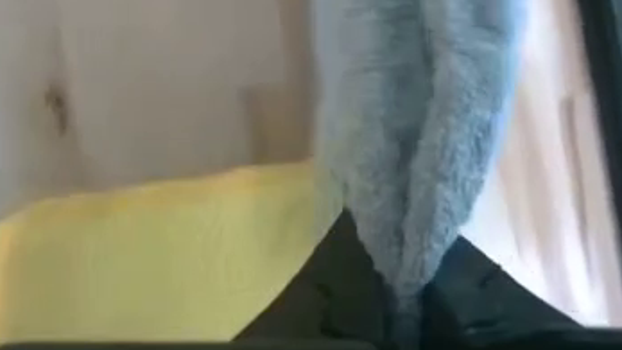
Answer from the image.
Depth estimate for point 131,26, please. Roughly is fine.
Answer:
15cm
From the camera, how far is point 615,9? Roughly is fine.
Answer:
32cm
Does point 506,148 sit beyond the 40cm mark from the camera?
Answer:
no
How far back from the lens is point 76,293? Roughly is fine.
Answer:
13cm
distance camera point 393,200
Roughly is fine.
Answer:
10cm
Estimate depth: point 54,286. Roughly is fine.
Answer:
12cm
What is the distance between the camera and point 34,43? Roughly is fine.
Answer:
13cm
